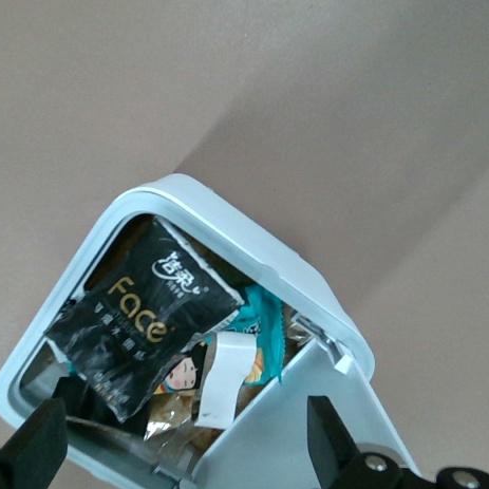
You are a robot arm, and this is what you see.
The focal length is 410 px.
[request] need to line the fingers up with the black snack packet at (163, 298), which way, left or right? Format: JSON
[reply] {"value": "left"}
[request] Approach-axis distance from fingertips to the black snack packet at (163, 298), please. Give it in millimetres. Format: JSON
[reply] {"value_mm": 28}
